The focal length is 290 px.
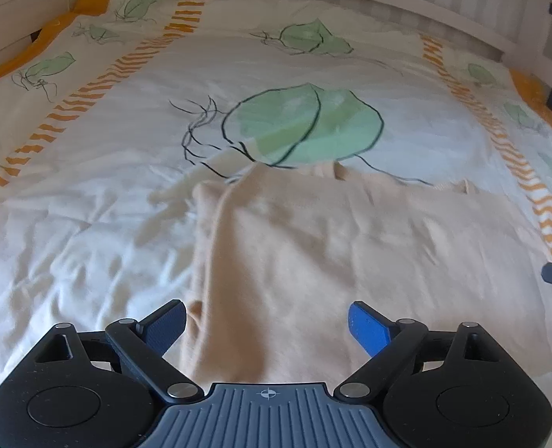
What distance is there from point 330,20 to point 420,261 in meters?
0.897

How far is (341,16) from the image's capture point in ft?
2.566

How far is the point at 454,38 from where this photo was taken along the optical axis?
2.826ft

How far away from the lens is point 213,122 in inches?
15.37

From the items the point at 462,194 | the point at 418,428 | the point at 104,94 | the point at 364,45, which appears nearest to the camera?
the point at 418,428

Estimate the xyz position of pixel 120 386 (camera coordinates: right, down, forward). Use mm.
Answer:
(-38, 40, 56)

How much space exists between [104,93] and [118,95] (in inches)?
1.83

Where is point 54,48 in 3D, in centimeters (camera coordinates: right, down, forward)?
(-60.4, -50.0, 51.6)

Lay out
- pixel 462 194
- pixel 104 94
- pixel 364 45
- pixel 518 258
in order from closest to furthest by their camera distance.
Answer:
pixel 518 258 → pixel 462 194 → pixel 104 94 → pixel 364 45

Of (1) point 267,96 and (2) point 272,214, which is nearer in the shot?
(2) point 272,214

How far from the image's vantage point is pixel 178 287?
0.215m

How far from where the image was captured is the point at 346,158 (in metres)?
0.342

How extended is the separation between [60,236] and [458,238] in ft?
1.311

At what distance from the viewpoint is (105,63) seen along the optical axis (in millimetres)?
547

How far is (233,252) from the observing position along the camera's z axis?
0.226 m

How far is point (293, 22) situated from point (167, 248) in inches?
34.29

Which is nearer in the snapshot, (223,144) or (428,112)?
(223,144)

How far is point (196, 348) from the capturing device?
0.175 metres

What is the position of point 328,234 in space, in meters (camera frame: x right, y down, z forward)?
(0.045, 0.009, 0.252)

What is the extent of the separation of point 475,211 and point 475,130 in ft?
0.991

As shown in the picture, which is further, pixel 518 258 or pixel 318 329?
pixel 518 258

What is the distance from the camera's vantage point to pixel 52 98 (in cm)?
42.7

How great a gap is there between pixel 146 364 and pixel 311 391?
4.3 centimetres
